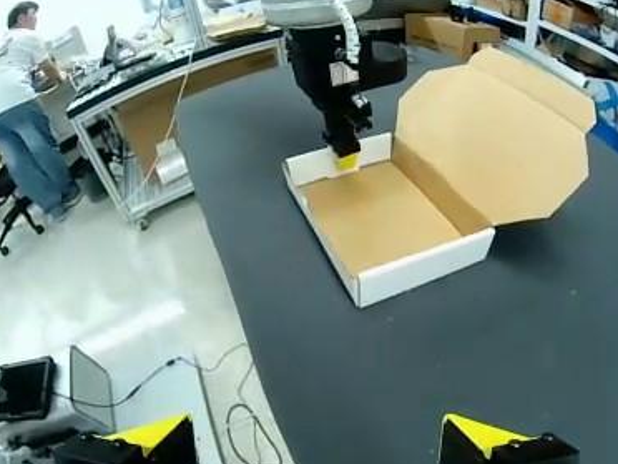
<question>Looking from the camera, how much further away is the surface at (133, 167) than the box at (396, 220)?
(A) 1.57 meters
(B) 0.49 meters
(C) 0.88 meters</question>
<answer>(A)</answer>
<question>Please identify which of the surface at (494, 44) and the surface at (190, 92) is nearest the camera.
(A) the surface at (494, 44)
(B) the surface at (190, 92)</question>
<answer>(B)</answer>
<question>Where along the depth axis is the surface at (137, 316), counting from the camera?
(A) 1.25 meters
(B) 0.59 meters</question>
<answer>(A)</answer>
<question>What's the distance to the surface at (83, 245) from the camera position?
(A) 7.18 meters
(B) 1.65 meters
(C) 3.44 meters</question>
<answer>(B)</answer>
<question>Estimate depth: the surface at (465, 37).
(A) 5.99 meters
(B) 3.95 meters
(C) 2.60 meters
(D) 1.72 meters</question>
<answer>(D)</answer>
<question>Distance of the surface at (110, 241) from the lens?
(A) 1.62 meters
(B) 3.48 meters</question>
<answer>(A)</answer>
